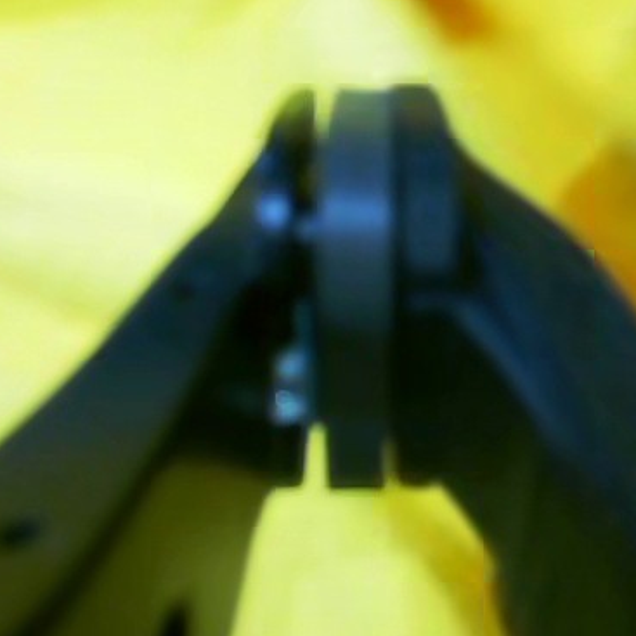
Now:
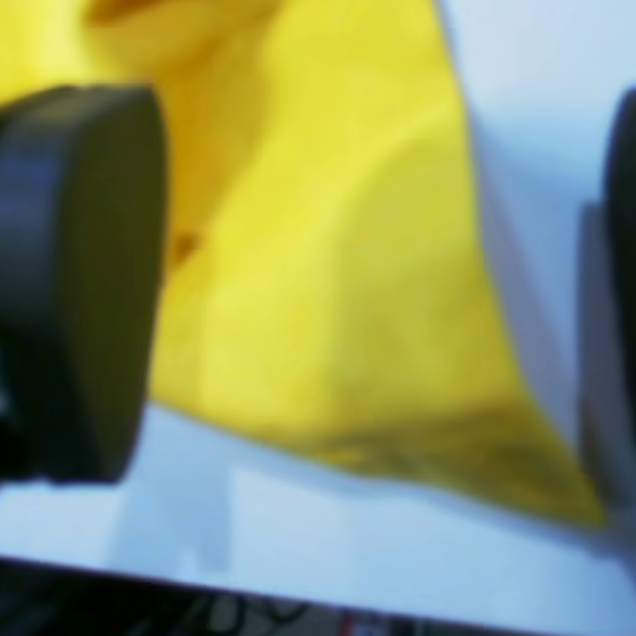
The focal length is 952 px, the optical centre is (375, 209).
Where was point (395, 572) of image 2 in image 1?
out of view
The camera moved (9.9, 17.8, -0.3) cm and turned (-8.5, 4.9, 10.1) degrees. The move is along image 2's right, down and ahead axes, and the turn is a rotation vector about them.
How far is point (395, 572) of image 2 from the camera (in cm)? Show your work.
In image 1: out of view, so can't triangulate
Depth by eye ≈ 15.4 cm
